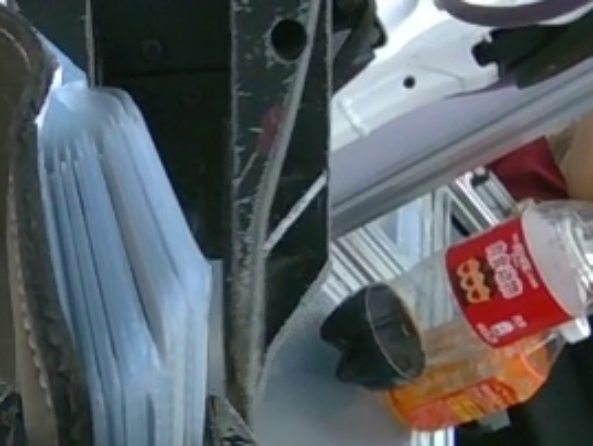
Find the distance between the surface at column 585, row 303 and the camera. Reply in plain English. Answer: Looks like 89.3 cm.
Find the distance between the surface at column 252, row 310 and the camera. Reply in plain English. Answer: Looks like 19.5 cm.
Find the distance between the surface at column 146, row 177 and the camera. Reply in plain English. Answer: Looks like 11.5 cm.
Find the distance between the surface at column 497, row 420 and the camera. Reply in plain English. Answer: Looks like 285.7 cm.
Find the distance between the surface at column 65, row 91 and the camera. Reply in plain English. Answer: Looks like 11.8 cm.
